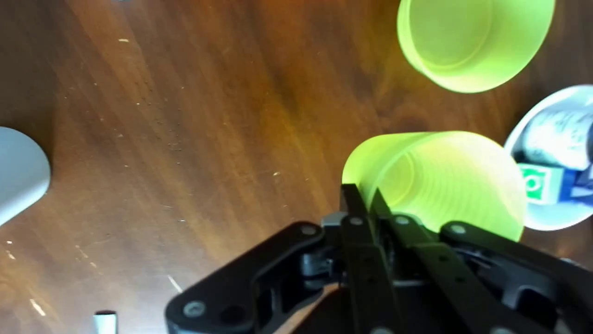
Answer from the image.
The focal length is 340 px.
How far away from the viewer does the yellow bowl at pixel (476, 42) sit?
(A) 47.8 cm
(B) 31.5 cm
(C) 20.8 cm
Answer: (B) 31.5 cm
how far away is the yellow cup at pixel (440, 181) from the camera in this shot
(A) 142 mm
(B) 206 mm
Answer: (B) 206 mm
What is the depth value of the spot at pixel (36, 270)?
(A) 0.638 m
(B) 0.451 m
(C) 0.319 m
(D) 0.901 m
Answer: (C) 0.319 m
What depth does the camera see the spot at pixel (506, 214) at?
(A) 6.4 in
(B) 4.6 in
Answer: (A) 6.4 in
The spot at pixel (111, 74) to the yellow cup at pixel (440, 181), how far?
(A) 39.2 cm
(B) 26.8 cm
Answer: (B) 26.8 cm
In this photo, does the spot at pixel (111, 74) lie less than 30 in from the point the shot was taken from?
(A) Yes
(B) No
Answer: (A) Yes
